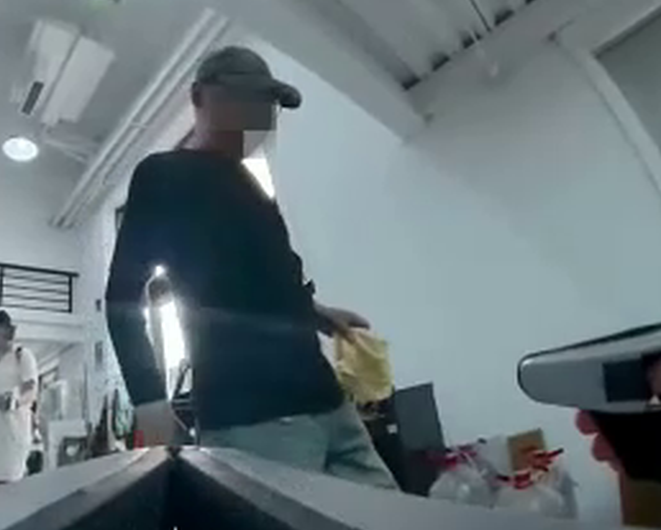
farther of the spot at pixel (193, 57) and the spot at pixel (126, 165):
spot at pixel (126, 165)
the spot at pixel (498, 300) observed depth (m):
2.5
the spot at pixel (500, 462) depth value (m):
2.1
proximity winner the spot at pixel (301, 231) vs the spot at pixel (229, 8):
spot at pixel (229, 8)
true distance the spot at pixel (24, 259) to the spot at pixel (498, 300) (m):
6.7
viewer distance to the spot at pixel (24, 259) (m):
5.2
